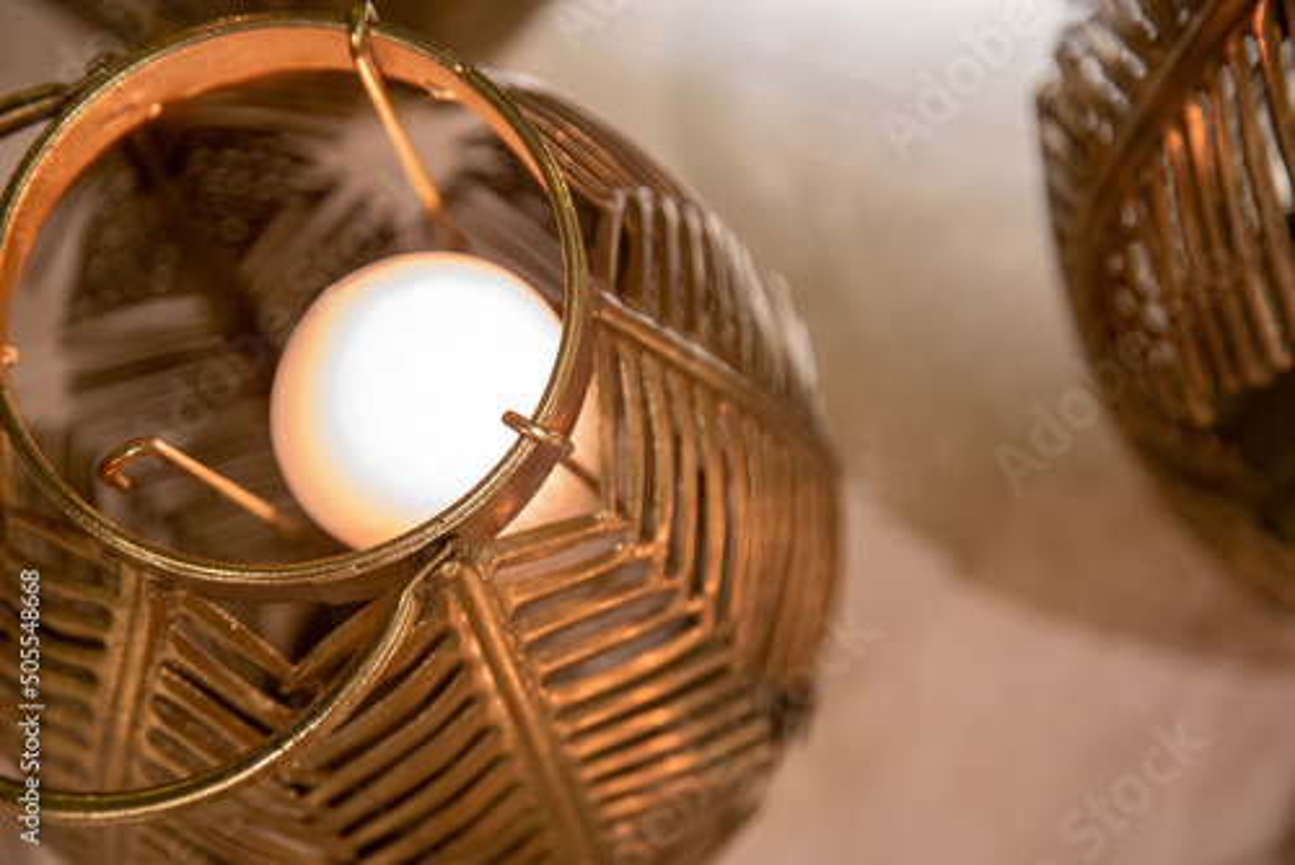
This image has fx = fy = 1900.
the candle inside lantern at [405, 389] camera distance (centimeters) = 40
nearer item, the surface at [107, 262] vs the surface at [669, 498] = surface at [669, 498]
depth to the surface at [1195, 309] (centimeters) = 41
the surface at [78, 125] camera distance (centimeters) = 35
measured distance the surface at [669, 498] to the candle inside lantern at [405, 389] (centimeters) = 7
